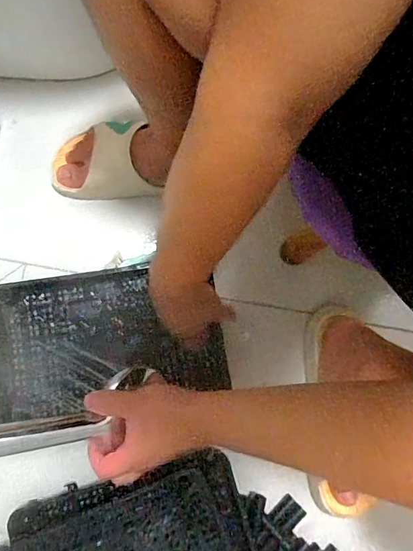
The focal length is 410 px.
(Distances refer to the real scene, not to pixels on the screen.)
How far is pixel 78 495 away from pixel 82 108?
629mm

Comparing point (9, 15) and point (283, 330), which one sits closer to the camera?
point (9, 15)

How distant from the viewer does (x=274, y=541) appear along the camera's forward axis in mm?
643

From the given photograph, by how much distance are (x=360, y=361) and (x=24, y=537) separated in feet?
1.691

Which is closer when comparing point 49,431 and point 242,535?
point 49,431

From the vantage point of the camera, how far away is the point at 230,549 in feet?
1.986

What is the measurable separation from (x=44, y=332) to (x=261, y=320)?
0.353 metres

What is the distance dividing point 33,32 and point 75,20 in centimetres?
7.0

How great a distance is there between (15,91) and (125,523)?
2.330 ft

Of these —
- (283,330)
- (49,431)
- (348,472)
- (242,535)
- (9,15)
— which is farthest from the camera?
(283,330)

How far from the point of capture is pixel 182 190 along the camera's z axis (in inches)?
15.23

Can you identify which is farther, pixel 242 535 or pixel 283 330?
pixel 283 330

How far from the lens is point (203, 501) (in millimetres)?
623

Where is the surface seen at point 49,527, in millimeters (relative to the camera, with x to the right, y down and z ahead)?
(-221, 346, 572)

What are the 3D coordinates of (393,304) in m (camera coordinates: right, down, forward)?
(0.301, 0.043, 0.745)

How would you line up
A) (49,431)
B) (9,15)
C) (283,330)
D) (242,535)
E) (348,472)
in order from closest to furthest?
(348,472)
(49,431)
(9,15)
(242,535)
(283,330)

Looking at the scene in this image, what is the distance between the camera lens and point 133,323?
626 mm

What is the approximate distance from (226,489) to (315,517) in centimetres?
15.3

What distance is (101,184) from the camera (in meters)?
0.648

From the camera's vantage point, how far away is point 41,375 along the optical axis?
586mm

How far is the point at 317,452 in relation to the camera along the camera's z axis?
1.222ft

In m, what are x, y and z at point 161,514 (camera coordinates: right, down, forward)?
(-0.069, 0.334, 0.606)

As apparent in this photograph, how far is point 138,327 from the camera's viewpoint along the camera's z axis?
2.055ft
